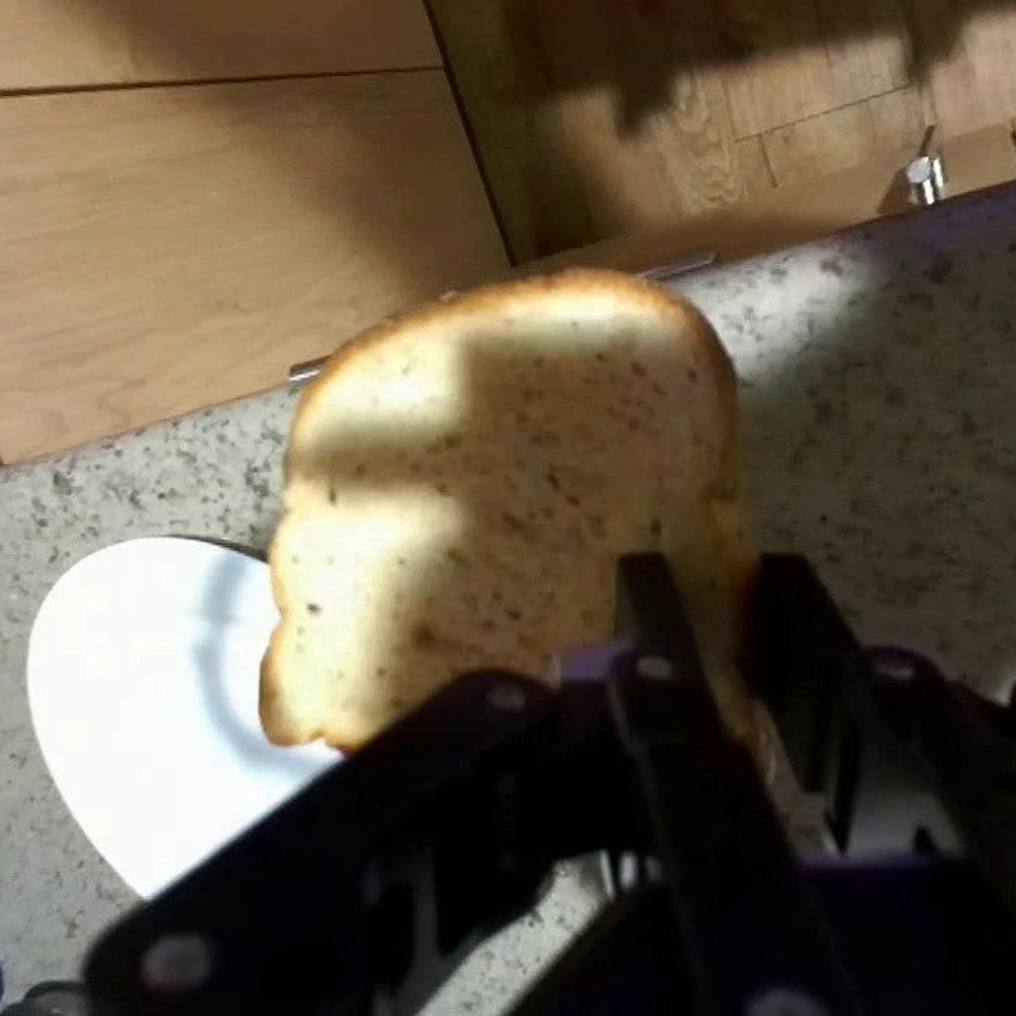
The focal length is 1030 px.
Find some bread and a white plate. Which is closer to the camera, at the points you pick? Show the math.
Bread: pixel (511, 453), depth ≈ 17.9 cm
White plate: pixel (167, 766), depth ≈ 46.4 cm
Compare the depths: 17.9 < 46.4
Answer: bread
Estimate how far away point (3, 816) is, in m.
0.547
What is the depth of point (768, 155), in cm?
113.8
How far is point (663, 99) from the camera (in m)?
1.154
